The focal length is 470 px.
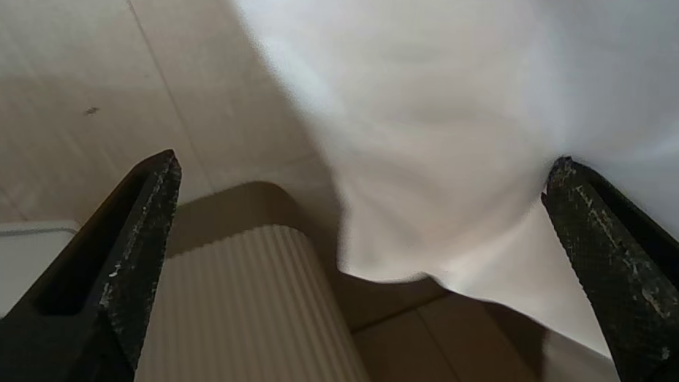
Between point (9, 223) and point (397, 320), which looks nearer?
point (9, 223)

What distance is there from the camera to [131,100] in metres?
0.495

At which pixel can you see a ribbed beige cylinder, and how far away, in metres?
(243, 341), 0.402 metres

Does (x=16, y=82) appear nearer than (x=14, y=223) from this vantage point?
Yes

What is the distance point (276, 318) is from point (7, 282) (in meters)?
0.272

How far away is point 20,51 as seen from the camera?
0.439 m

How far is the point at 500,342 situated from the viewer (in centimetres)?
75.9

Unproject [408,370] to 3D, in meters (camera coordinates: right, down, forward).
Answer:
(0.109, 0.280, 0.735)

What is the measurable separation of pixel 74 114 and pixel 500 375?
67.1 cm

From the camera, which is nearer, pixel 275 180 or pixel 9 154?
pixel 9 154

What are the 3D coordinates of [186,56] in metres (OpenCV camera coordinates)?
(-0.158, -0.140, 0.489)

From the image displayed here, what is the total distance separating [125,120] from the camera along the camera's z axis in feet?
1.655

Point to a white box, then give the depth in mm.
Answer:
(1, 261), 476 mm

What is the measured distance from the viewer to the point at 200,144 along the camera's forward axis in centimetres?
54.6

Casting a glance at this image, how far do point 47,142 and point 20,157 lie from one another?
32mm

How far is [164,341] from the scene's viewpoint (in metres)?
0.415

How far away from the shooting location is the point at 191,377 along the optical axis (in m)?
0.382

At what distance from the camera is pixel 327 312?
1.429 feet

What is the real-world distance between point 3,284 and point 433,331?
23.72 inches
